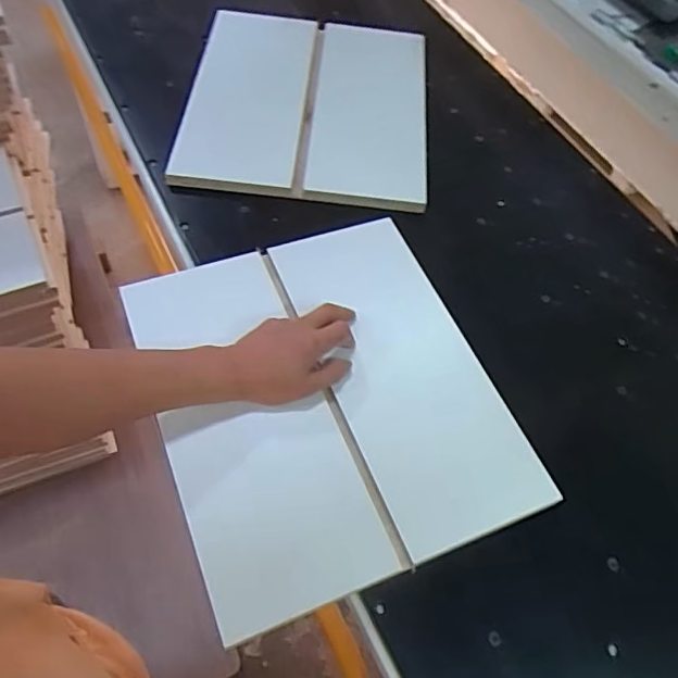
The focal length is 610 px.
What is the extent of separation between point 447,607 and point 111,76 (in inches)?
34.94

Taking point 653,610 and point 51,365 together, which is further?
point 653,610

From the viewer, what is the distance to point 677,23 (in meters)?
0.682

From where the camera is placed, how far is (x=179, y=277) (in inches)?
27.85

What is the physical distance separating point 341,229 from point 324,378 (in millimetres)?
227

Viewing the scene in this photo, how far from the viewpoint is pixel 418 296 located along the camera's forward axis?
27.42 inches

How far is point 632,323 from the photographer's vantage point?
742 mm

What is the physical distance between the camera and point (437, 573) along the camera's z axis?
0.565m

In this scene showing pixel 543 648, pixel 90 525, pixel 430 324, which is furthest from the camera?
pixel 90 525

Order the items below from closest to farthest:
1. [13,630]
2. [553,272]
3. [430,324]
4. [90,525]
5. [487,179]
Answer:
1. [13,630]
2. [430,324]
3. [553,272]
4. [487,179]
5. [90,525]

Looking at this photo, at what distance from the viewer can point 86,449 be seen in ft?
4.669

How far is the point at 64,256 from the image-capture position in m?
1.733

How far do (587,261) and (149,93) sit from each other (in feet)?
2.330

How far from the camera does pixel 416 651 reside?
0.537 meters

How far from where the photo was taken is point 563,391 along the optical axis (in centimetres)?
69.5

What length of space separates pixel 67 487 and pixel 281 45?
1.108 m

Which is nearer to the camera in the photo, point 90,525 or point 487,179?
point 487,179

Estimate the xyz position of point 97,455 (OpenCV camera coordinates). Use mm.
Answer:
(-571, 276, 1431)

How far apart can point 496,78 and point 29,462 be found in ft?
4.221

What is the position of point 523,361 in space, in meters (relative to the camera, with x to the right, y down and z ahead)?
(0.219, 0.026, 0.719)

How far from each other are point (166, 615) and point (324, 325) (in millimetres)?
917

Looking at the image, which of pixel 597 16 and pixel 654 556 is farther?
pixel 597 16

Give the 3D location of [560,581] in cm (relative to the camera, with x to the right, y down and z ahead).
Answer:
(20.7, 22.7, 56.6)
